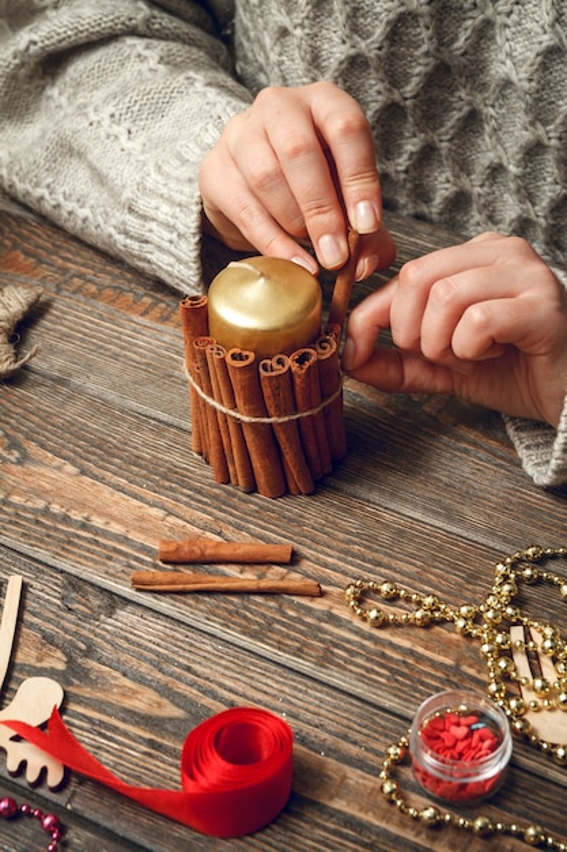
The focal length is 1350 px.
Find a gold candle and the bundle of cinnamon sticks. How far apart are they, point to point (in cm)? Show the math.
Gold candle: at (264, 306), depth ≈ 67.5 cm
Bundle of cinnamon sticks: at (269, 400), depth ≈ 68.9 cm
Offset in the image plane ≈ 4.7 cm
Depth offset = 68.9 − 67.5 = 1.4 cm
Distance = √(offset in the image plane² + depth offset²) = √(4.7² + 1.4²) = 4.9 cm
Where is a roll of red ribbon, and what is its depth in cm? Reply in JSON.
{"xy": [238, 771], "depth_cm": 59.9}
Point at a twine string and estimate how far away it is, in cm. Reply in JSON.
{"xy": [261, 418], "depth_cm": 69.9}
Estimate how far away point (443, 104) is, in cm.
83.7
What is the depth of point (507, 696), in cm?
65.2
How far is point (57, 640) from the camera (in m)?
0.666
